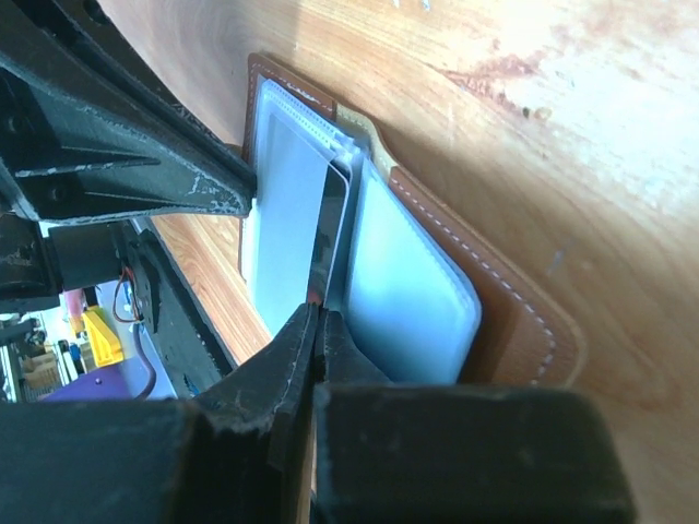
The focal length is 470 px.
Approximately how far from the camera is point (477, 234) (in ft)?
0.349

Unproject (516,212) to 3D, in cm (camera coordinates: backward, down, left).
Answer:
(-10.1, -1.1, -3.6)

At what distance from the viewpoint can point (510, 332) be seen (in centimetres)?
10.3

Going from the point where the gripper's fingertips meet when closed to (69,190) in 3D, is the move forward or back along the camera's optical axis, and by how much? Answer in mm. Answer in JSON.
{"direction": "forward", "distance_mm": 25}

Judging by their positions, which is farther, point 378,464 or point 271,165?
point 271,165

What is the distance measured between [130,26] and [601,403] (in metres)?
0.342

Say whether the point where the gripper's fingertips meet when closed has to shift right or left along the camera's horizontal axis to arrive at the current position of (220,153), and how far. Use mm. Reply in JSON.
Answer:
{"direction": "left", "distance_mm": 38}

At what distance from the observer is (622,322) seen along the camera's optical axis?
0.088 metres

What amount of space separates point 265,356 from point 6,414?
67mm

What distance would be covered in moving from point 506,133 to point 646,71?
27 millimetres

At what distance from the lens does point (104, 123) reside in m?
0.151

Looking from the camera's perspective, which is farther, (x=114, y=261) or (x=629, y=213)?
(x=114, y=261)

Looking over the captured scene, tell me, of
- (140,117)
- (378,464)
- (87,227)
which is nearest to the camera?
(378,464)

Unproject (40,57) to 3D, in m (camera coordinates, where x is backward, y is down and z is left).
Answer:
(-0.135, -0.061, 0.092)

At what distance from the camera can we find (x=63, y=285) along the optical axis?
417 millimetres

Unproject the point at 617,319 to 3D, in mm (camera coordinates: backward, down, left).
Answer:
(-88, 11, -50)

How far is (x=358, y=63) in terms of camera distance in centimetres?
13.0

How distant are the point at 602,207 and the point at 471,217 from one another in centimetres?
3.0

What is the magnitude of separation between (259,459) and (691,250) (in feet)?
0.241

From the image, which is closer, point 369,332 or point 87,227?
point 369,332

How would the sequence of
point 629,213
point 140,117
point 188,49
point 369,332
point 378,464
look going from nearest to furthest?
point 378,464, point 629,213, point 369,332, point 140,117, point 188,49

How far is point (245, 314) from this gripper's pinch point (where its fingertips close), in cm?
11.0

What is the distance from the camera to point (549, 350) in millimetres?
97

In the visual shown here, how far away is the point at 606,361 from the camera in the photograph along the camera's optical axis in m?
0.092

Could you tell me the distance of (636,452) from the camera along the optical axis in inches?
3.59

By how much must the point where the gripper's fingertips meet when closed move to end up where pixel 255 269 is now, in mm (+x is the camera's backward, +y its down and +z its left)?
(-43, -14, 29)
